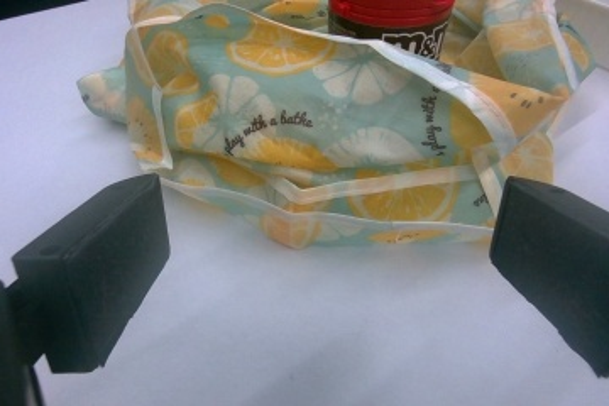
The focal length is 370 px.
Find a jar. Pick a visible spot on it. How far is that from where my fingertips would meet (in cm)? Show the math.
Where the fingertips would meet: at (337, 209), depth ≈ 11.2 cm
Jar: at (389, 21), depth ≈ 17.2 cm
Forward = object depth − fingertip depth = 17.2 − 11.2 = 6.0 cm
Right of the fingertips ≈ 3.0 cm
Down from the fingertips ≈ -8.8 cm
Total distance = √(forward² + right² + down²) = √(6.0² + 3.0² + (-8.8)²) = 11.1 cm
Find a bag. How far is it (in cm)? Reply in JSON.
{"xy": [335, 144], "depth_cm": 14.5}
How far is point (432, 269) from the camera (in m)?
0.155
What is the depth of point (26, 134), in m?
0.223
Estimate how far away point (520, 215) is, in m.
0.082
